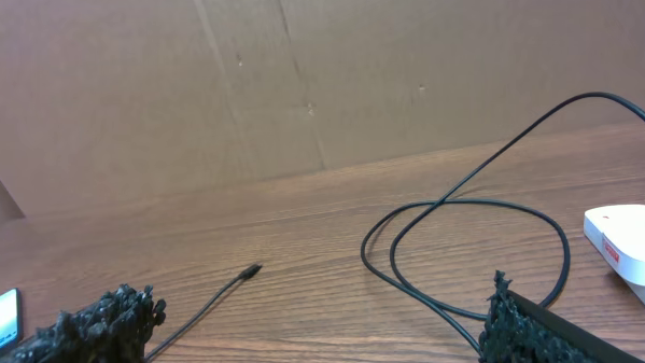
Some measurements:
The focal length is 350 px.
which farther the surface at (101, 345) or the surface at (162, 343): the surface at (162, 343)
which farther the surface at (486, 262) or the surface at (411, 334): the surface at (486, 262)
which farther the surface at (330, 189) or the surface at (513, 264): the surface at (330, 189)
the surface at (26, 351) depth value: 61 mm
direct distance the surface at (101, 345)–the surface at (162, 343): 344 mm
